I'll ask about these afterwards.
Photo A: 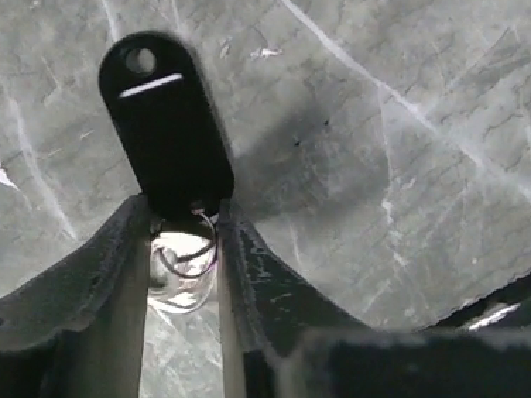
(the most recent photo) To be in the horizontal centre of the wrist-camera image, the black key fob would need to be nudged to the right.
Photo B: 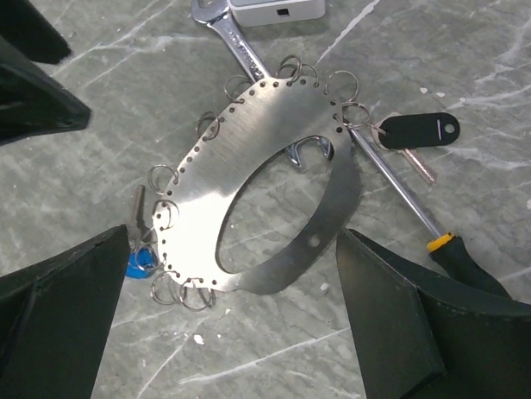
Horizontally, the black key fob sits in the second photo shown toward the right.
